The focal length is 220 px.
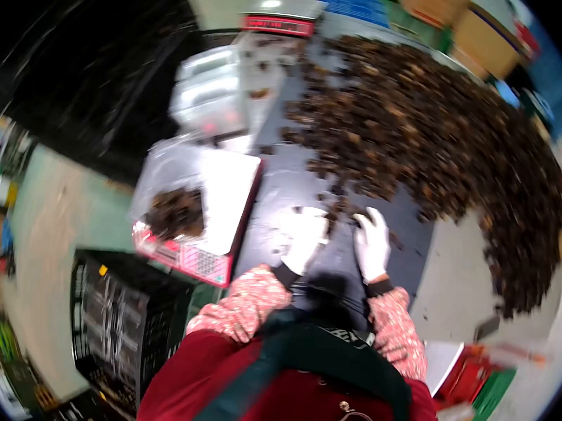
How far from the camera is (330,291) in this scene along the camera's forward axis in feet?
1.581

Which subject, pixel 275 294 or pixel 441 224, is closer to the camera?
pixel 275 294

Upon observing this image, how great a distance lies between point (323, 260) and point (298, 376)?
33.1 centimetres

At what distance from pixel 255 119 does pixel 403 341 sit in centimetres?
66.8

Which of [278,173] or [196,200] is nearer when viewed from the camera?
[196,200]

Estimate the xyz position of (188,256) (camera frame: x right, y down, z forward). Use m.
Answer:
(-0.219, 0.109, 0.471)

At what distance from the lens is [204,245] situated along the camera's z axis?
444mm

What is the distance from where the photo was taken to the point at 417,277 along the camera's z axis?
1.558 feet

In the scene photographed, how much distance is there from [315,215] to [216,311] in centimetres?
26.9

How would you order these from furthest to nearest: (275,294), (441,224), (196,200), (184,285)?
(184,285)
(441,224)
(196,200)
(275,294)

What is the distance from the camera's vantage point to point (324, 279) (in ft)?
1.613

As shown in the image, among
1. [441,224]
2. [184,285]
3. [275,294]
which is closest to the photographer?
[275,294]

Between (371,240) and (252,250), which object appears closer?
(371,240)

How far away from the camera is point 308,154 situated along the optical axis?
0.558 metres

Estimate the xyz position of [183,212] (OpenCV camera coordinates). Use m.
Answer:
(-0.192, 0.003, 0.396)

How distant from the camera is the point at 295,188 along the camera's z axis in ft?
1.792

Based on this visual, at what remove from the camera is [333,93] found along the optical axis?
0.555 m

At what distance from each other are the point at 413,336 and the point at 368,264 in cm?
19.3

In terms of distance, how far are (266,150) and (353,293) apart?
431 mm

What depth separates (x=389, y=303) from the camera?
36.8 cm

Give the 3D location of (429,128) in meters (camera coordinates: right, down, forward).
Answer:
(0.457, -0.259, 0.512)

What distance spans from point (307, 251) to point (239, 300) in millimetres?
159

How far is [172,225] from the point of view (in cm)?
39.8
